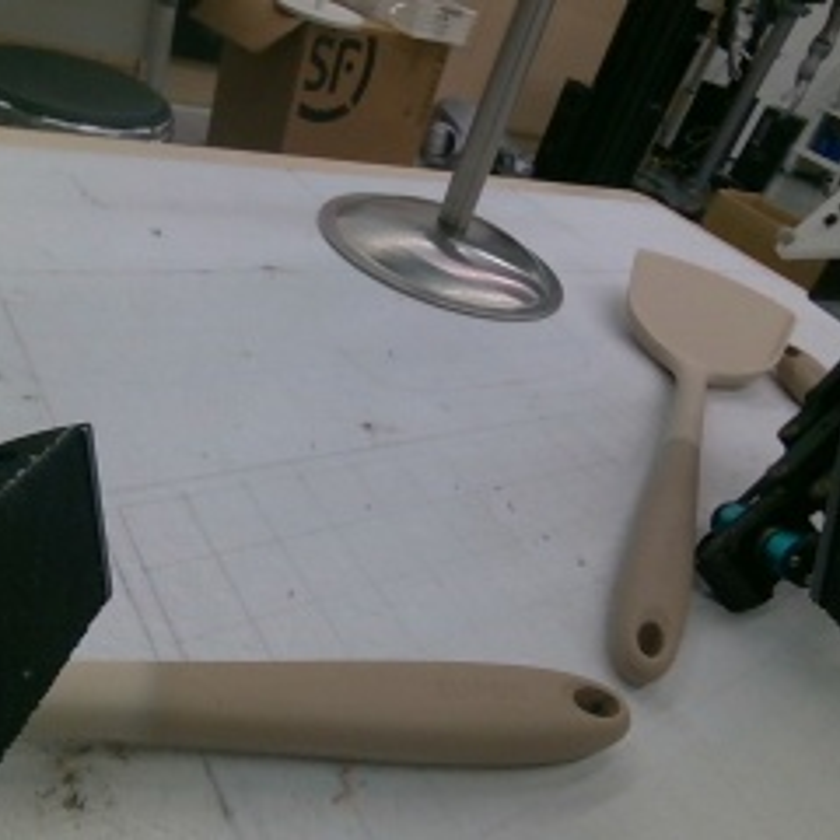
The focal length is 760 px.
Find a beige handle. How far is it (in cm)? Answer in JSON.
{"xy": [404, 712], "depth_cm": 17.1}
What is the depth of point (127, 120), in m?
1.083
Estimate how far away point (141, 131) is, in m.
1.103
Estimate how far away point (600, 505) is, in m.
0.288
